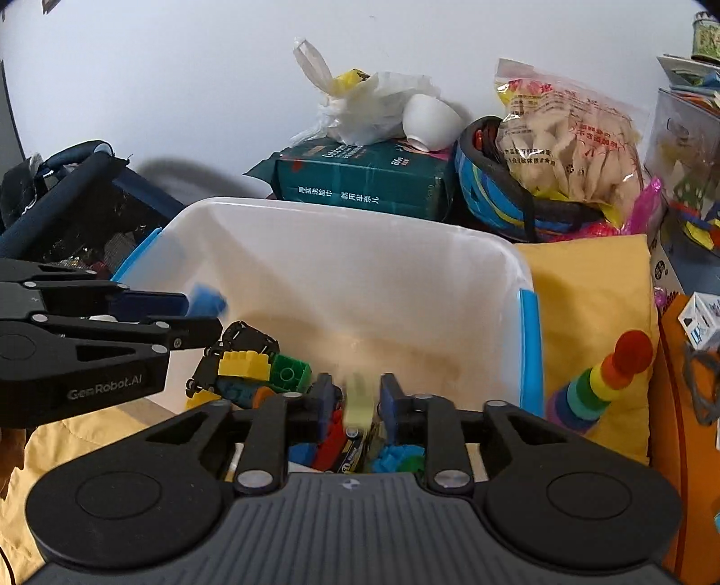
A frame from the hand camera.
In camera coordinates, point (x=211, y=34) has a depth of 42.0 cm.
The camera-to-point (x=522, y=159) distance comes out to 31.7 cm.
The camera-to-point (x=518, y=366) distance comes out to 13.7 cm.
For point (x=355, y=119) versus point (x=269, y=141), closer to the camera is point (x=355, y=119).
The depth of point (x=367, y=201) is 38.5 cm.
